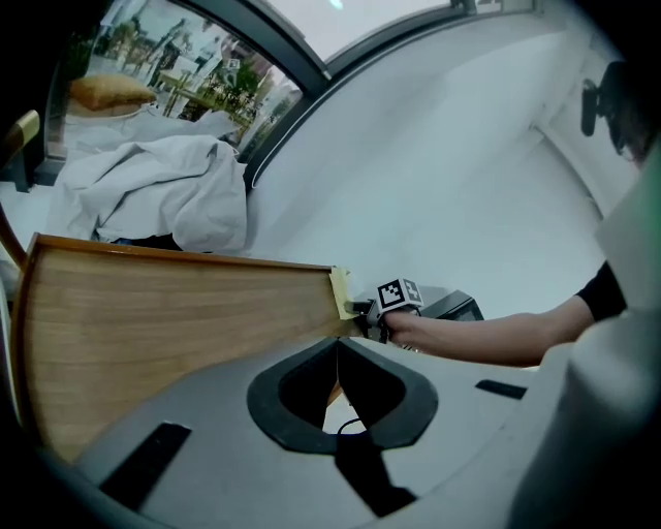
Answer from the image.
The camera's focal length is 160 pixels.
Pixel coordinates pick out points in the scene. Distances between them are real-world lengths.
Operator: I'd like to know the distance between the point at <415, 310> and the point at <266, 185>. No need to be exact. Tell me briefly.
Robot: About 58 cm, straight-line.
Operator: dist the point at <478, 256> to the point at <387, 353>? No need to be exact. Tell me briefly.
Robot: I'd say 129 cm.
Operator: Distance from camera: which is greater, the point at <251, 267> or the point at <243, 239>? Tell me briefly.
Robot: The point at <243, 239> is the farther one.
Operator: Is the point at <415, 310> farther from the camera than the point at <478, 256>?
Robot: No
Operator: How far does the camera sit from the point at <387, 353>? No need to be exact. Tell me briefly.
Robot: Roughly 8 cm from the viewpoint.
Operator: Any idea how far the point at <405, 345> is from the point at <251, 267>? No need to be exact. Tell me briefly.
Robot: About 34 cm.
